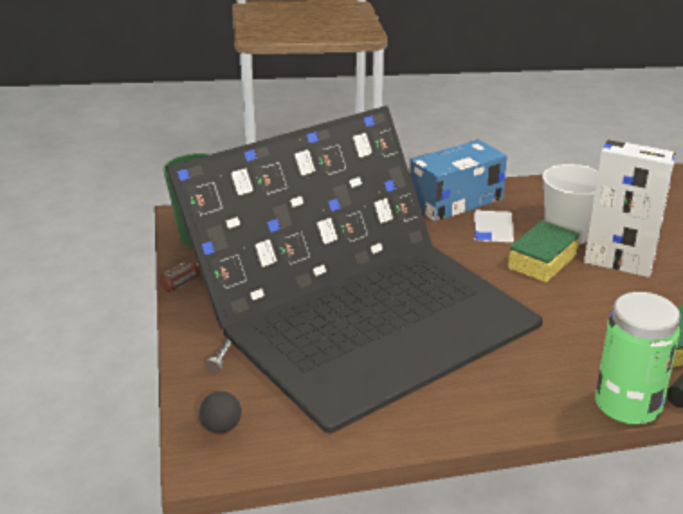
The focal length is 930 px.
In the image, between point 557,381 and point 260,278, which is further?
point 260,278

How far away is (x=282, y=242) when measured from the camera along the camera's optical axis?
45.56 inches

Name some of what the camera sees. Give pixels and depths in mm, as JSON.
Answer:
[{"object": "box", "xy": [458, 179], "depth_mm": 1333}, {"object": "cup", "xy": [566, 204], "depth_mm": 1250}, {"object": "laptop", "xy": [336, 269], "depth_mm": 1192}]

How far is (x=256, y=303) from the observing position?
1.134 metres

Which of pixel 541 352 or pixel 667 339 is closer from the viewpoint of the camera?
pixel 667 339

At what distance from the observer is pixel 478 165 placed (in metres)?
1.342

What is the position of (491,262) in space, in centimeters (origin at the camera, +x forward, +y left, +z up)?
(125.3, -20.3, -0.7)

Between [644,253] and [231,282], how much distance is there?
53.7 centimetres

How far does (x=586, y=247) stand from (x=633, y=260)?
6.4 cm

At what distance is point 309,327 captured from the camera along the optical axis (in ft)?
3.637

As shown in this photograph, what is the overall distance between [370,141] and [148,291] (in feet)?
4.285

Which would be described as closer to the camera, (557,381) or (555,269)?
(557,381)

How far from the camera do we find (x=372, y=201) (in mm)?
1227

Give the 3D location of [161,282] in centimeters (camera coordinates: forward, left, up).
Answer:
(119.0, 22.5, -3.1)

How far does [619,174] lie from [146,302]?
147.7cm

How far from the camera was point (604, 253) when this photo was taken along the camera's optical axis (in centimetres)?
123.1

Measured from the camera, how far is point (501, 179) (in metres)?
1.383

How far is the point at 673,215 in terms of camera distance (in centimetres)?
136.3
